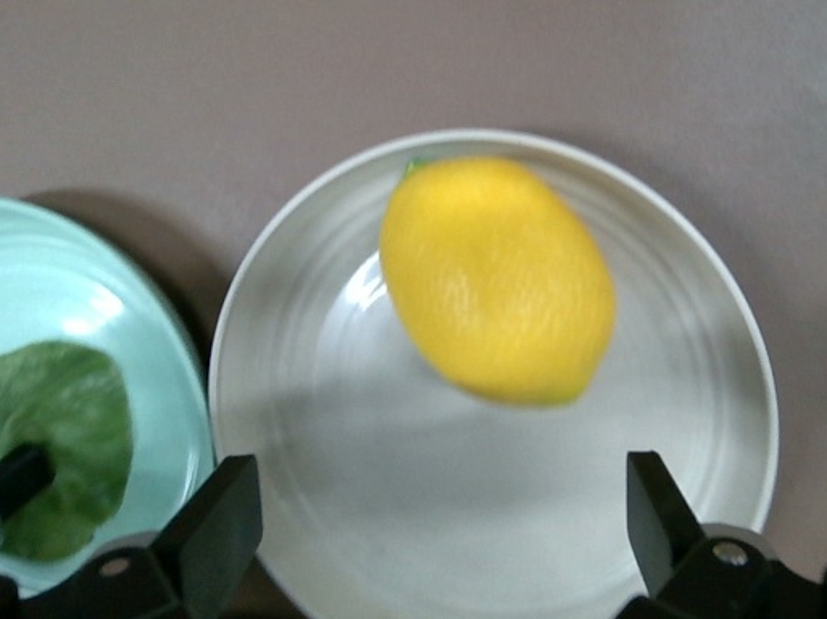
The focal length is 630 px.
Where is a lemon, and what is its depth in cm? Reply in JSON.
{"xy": [498, 279], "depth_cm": 17.0}
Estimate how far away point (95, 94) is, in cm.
25.8
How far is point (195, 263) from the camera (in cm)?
25.5
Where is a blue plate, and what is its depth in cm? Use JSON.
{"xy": [47, 279], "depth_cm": 25.4}
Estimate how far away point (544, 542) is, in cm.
22.3
